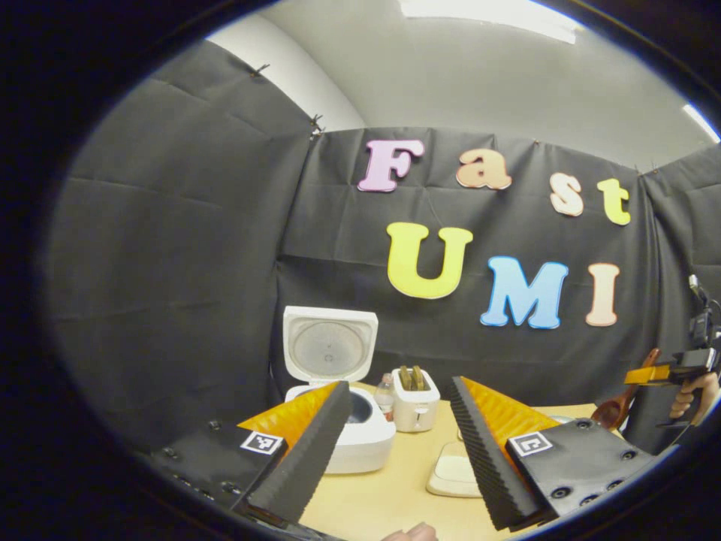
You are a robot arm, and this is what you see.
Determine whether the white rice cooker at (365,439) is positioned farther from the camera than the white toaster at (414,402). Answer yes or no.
no
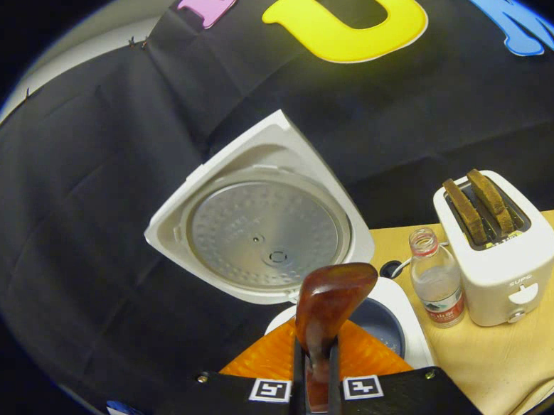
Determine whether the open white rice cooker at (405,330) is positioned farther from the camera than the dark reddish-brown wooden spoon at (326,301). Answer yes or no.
yes
